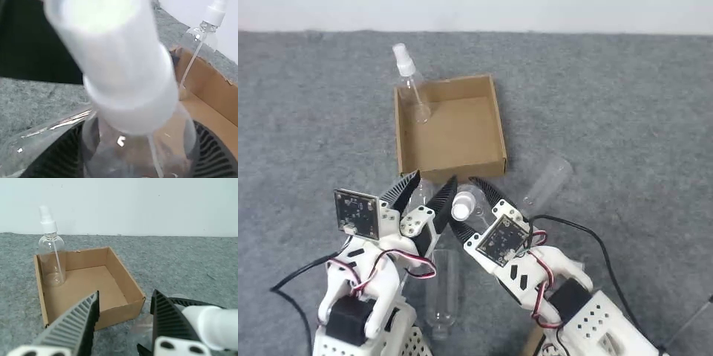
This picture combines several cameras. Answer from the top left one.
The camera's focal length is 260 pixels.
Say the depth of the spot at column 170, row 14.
The camera is 22.0in from the spot at column 170, row 14.
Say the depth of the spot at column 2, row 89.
The camera is 11.2in from the spot at column 2, row 89.
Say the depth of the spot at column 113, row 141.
The camera is 3.8in from the spot at column 113, row 141.
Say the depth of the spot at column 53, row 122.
The camera is 10.6in from the spot at column 53, row 122.
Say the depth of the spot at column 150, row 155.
The camera is 3.8in from the spot at column 150, row 155.
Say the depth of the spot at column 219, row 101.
The camera is 13.5in from the spot at column 219, row 101.
